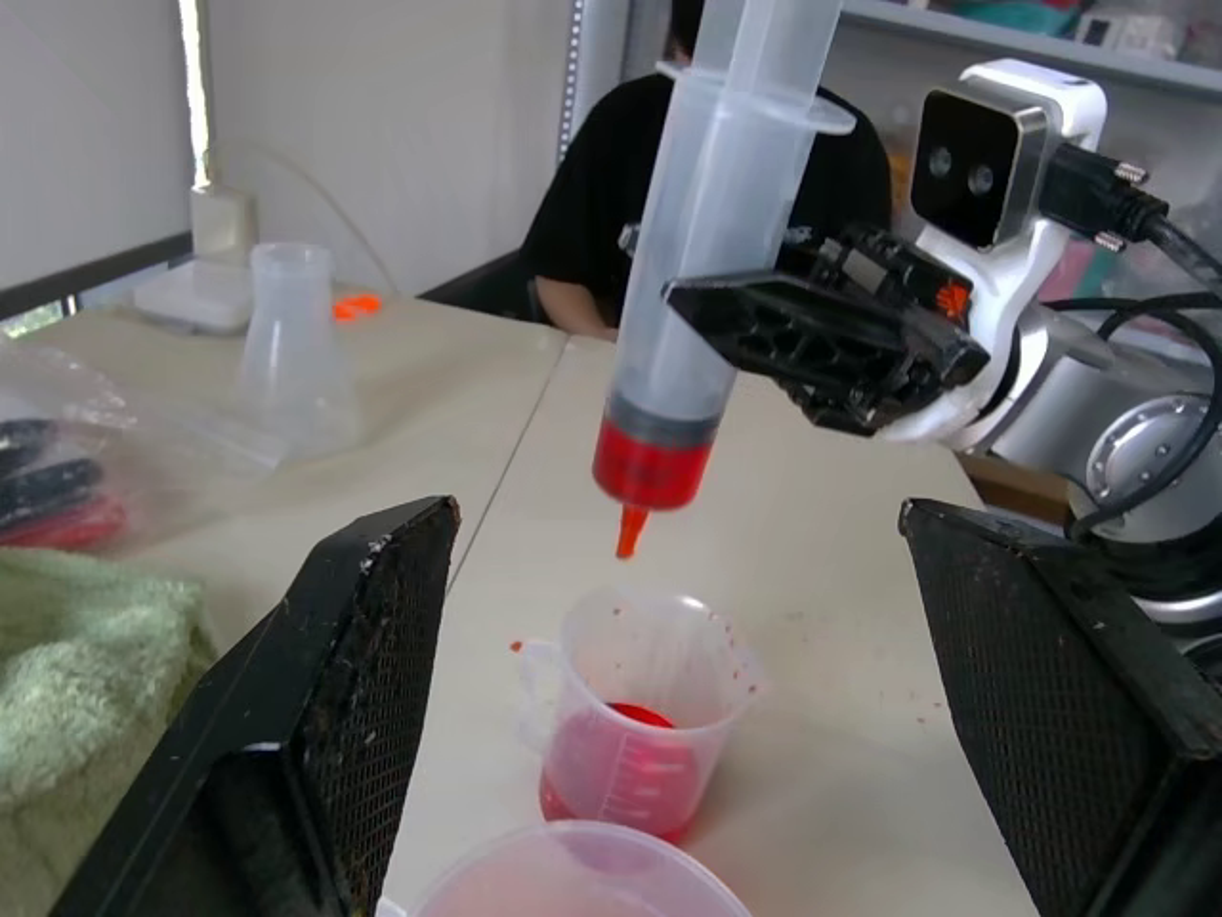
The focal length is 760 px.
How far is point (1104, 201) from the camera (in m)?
0.196
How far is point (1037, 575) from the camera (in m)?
0.074
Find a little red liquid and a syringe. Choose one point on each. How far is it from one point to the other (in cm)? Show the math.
Little red liquid: at (659, 778), depth ≈ 27.8 cm
Syringe: at (745, 119), depth ≈ 19.3 cm
Gap in the image plane ≈ 20.5 cm
Depth gap = 27.8 - 19.3 = 8.5 cm
Distance = √(gap in the image plane² + depth gap²) = √(20.5² + 8.5²) = 22.2 cm
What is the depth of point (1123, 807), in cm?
6.2
